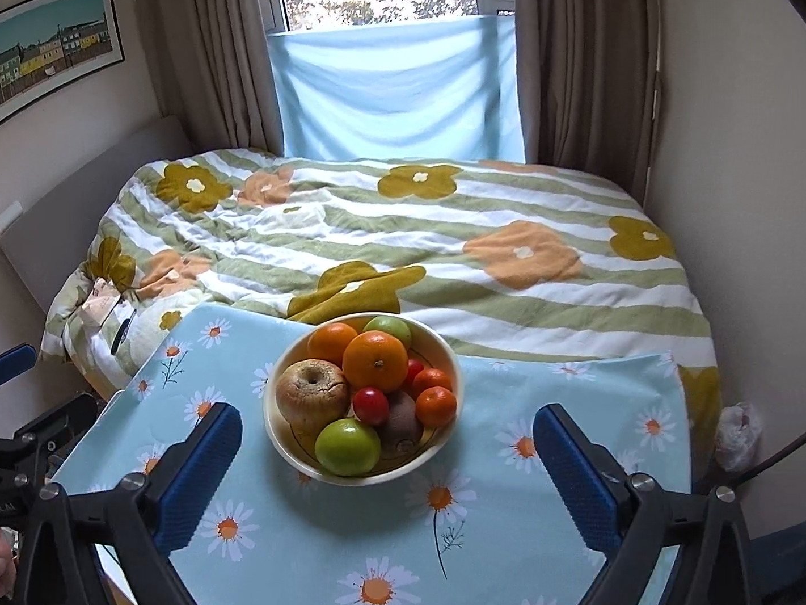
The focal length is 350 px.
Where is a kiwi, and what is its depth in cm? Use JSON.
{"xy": [400, 435], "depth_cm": 28.7}
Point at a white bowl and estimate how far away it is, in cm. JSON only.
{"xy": [429, 345], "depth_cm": 37.1}
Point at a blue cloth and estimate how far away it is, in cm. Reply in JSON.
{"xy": [337, 572], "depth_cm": 23.4}
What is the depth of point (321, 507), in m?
0.28
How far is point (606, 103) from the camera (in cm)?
95.2
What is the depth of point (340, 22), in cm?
113.3
